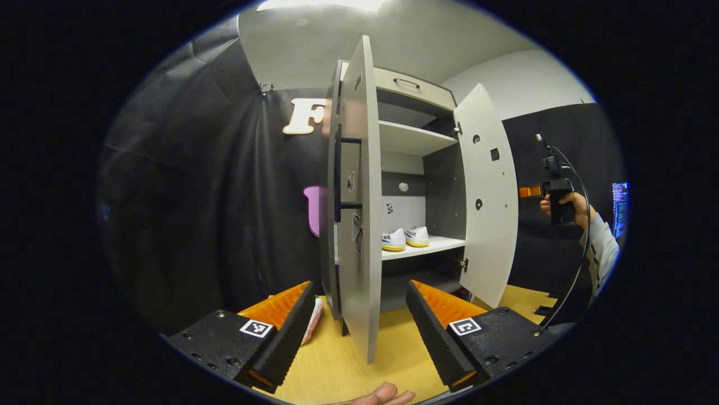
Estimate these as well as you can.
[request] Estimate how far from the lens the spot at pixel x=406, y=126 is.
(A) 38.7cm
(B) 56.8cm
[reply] B
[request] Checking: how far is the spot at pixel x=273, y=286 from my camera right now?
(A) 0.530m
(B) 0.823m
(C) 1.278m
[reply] B
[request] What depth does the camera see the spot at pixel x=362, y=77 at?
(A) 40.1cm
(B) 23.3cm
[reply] B
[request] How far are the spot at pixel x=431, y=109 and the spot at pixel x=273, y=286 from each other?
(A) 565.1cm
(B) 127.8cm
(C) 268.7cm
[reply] B
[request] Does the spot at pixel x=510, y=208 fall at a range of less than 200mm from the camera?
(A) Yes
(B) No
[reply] B
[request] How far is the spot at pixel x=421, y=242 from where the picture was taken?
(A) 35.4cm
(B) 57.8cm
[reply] B
